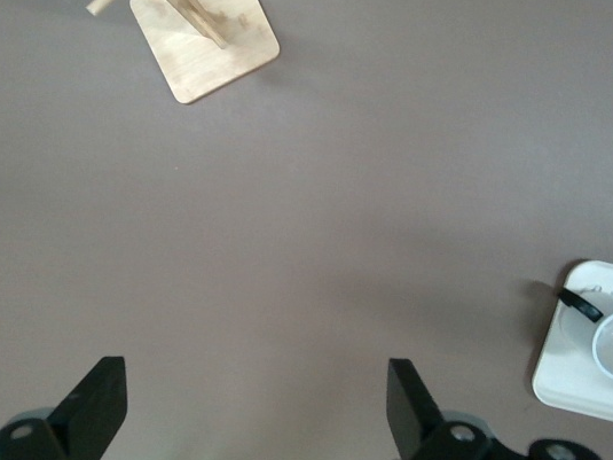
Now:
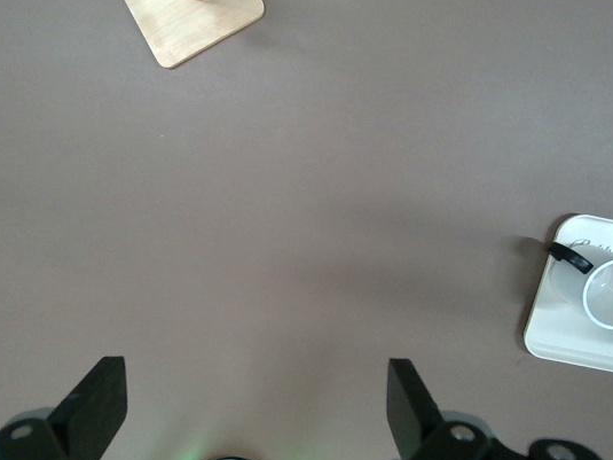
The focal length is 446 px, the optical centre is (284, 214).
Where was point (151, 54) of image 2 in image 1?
[169, 90]
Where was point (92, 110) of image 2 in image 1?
[110, 141]
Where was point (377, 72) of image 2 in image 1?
[388, 113]
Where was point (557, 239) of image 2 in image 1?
[567, 284]
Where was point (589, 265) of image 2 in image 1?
[599, 314]
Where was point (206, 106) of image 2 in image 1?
[220, 141]
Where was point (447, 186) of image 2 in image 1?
[456, 227]
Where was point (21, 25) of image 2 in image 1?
[48, 60]
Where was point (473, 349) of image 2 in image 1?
[479, 392]
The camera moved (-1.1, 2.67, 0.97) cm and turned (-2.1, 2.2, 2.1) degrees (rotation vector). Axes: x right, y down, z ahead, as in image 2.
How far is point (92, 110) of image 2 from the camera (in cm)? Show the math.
In image 1: (110, 141)
Lens distortion: small
Without the rotation = (110, 141) rotated by (2.1, -2.2, -2.1) degrees = (86, 130)
Disparity in y = 130 - 110 = 20 px
Pixels from centre = 130 - 214 = -84 px
Depth = (focal length * move down - pixels from centre * move ahead) / disparity = (446 * 2.67 - (-84) * 0.97) / 20 = (1190.82 - (-81.48)) / 20 = 1272.3 / 20 = 63.6 cm
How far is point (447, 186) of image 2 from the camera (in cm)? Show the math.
In image 1: (456, 227)
Lens distortion: small
Without the rotation = (456, 227) rotated by (2.1, -2.2, -2.1) degrees = (437, 205)
Disparity in y = 205 - 186 = 19 px
Pixels from centre = 205 - 214 = -9 px
Depth = (focal length * move down - pixels from centre * move ahead) / disparity = (446 * 2.67 - (-9) * 0.97) / 19 = (1190.82 - (-8.73)) / 19 = 1199.55 / 19 = 63.1 cm
